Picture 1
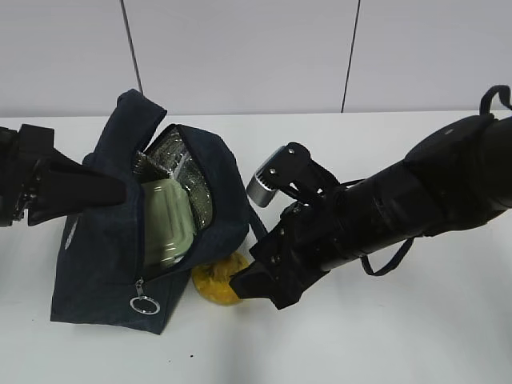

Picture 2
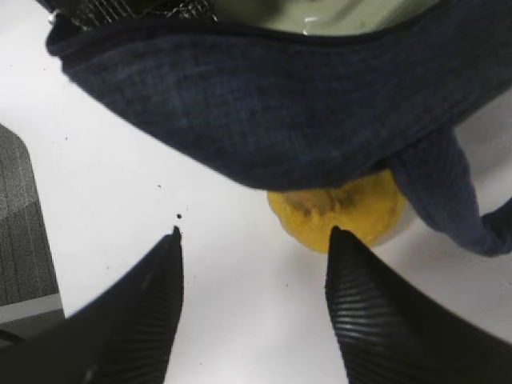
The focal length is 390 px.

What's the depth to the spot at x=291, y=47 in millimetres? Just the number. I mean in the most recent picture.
107

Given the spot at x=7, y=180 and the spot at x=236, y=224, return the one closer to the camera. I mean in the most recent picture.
spot at x=236, y=224

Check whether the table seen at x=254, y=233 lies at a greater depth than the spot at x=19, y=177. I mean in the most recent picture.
No.

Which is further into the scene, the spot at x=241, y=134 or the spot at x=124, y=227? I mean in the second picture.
spot at x=124, y=227

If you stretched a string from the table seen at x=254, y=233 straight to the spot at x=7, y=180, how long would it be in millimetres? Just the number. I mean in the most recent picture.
1450

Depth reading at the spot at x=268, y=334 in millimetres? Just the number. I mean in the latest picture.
204

